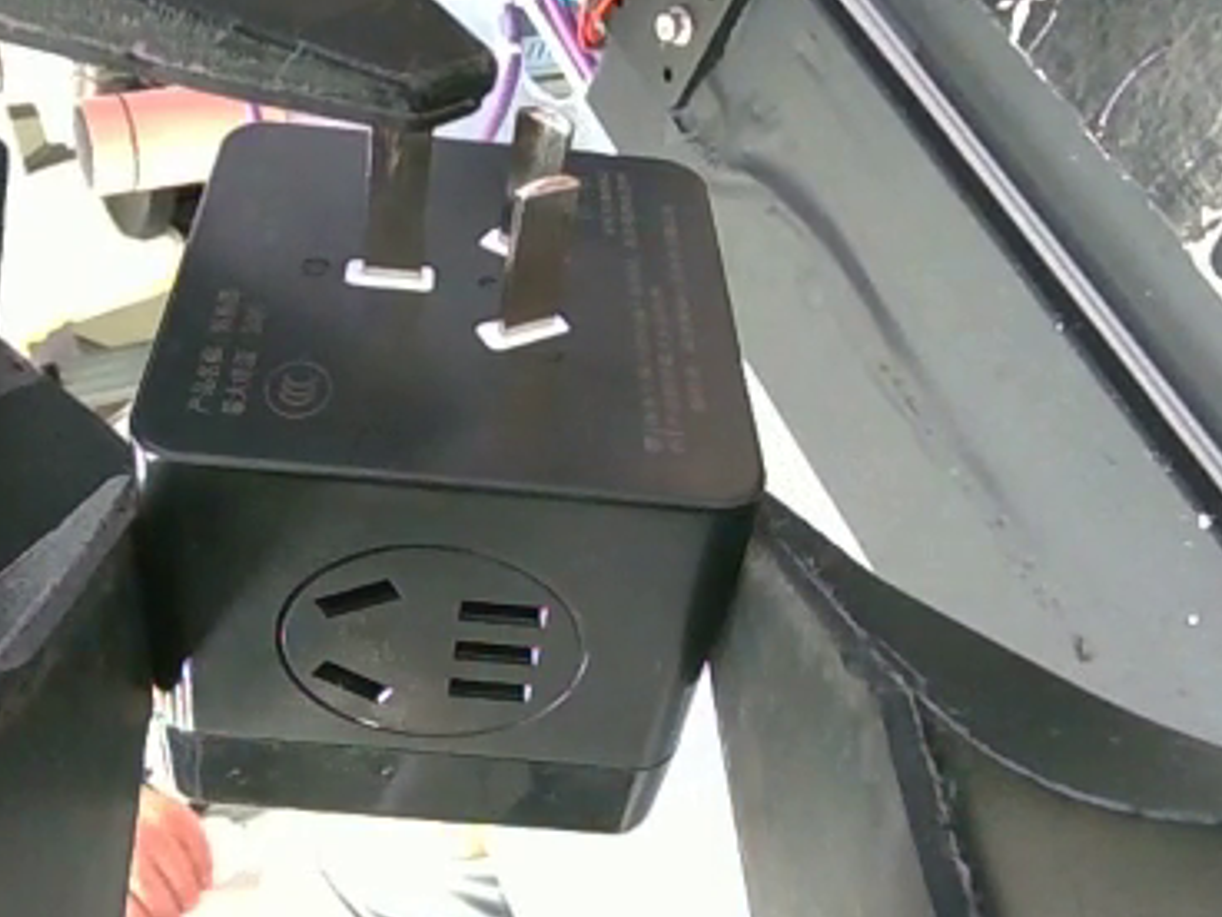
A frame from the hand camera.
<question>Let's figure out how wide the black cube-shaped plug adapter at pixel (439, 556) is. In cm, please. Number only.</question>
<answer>5.6</answer>
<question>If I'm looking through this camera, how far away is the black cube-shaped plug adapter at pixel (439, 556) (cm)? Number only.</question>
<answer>12.1</answer>
